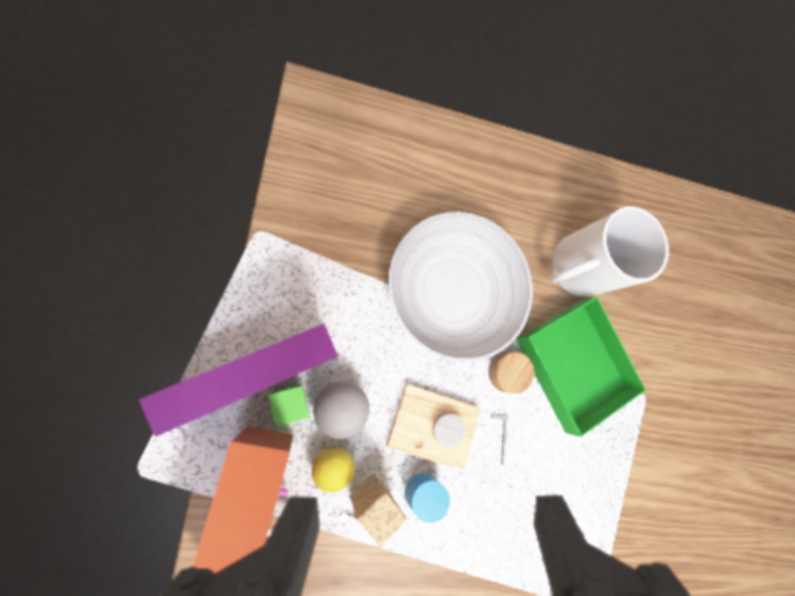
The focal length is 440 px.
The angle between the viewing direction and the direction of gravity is 14 degrees.
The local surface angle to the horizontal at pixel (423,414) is 1 degree.
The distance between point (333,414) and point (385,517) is 10.3 centimetres.
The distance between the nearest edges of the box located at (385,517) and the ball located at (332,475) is 1.4 centimetres.
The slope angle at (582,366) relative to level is 0 degrees.
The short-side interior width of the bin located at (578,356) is 10.5 centimetres.
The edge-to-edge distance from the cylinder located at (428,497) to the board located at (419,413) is 1.6 centimetres.
